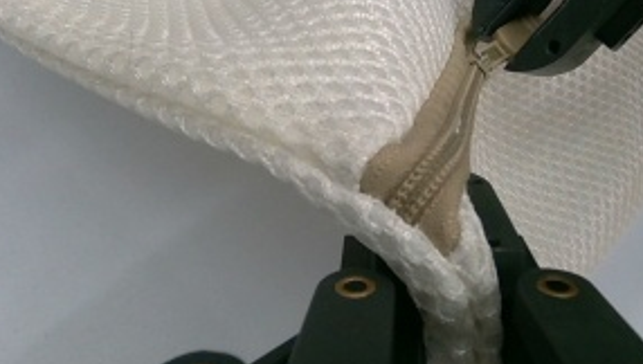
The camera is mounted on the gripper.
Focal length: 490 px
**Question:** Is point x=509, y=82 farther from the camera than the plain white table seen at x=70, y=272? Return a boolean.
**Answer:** true

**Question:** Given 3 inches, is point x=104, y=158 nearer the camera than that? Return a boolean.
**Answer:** false

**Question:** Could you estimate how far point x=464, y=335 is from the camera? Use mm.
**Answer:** 73 millimeters

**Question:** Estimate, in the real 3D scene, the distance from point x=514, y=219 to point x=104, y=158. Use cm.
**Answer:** 10.5 centimeters

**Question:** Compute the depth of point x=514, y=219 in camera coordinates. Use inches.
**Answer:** 4.9 inches

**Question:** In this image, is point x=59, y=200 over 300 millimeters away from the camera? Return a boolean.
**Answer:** false

